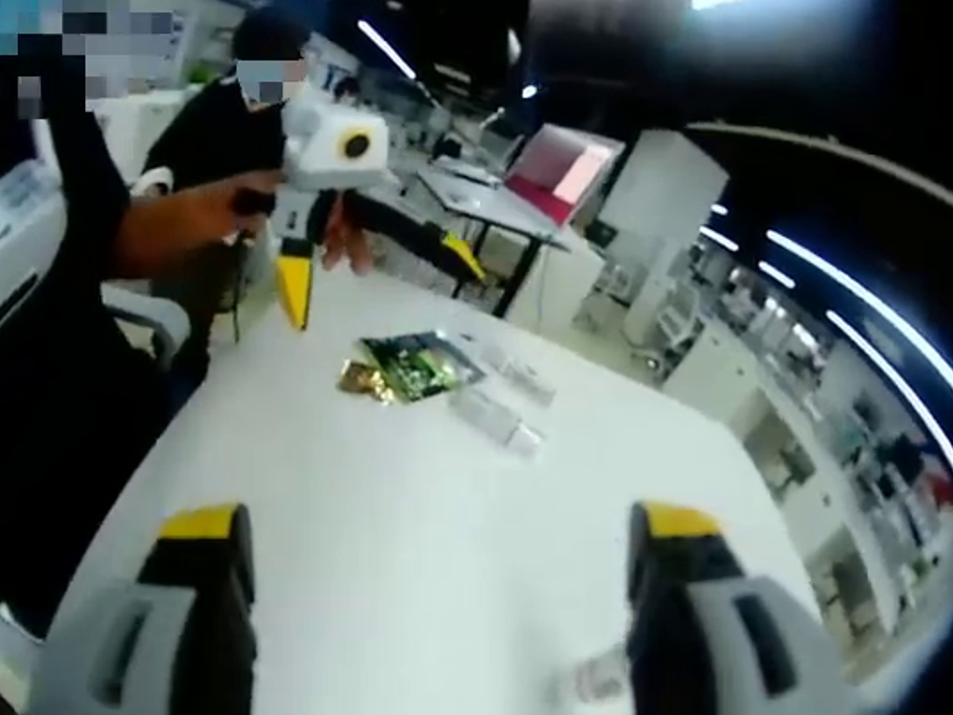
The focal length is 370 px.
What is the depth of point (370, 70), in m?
4.707
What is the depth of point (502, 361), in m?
0.601
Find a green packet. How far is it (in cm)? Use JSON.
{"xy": [424, 363], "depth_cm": 50.1}
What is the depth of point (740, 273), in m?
4.054
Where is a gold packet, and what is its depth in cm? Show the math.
Location: (360, 379)
Opposite edges: (340, 373), (390, 387)
Size in the image = √((390 − 340)² + (387 − 373)²) = 52 px
Real size ≈ 6.1 cm
Depth = focal length × real size / size in the image = 370 × 6.1 / 52 = 43.4 cm
